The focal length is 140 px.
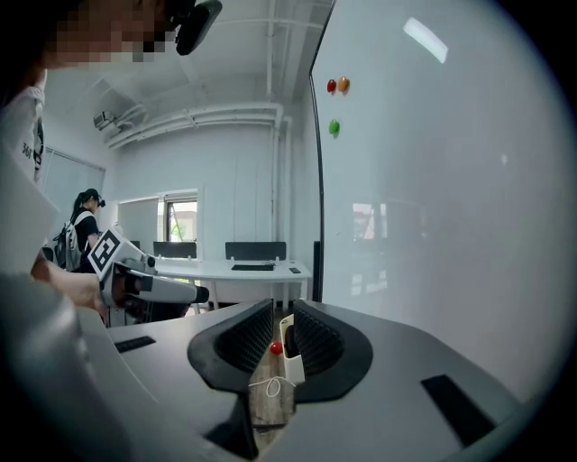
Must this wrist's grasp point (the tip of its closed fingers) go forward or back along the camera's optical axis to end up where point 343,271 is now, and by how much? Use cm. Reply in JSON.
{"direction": "forward", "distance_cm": 10.4}

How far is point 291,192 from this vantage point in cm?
191.0

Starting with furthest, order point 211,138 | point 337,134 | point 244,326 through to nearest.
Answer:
point 211,138 → point 337,134 → point 244,326

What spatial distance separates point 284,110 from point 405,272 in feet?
8.886

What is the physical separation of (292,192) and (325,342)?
195.5 centimetres

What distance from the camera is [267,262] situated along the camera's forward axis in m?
1.703

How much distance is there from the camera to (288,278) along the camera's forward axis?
1.252 meters

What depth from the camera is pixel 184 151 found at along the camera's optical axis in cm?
168.7

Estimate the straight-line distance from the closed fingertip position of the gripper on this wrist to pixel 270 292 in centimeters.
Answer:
198.4

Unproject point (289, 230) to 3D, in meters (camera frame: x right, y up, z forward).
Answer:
(0.032, 0.029, 1.900)

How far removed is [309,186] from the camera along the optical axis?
169.7cm

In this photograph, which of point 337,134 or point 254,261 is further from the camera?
point 254,261

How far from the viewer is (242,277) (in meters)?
1.214

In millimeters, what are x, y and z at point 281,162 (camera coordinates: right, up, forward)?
(-87, 1038, 1890)

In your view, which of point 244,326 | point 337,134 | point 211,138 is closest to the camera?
point 244,326

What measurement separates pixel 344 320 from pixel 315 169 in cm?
160.9

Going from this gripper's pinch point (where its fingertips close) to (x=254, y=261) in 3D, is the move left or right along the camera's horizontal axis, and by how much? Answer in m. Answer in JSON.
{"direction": "left", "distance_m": 0.427}

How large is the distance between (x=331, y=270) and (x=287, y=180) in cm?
181.7

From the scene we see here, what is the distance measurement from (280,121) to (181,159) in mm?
1654

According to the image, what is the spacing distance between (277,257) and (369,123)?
1762mm

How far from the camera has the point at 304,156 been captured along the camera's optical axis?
1.895 m

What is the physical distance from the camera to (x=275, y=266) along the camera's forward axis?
1.534 m

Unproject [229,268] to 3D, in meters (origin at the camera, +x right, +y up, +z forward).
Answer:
(-0.651, -0.402, 1.431)

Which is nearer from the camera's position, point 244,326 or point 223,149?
point 244,326

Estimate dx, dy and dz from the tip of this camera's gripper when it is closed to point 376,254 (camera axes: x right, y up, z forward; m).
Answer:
(0.107, 0.028, 0.030)

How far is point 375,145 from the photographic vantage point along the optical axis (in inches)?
4.88

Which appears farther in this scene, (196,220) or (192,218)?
(192,218)
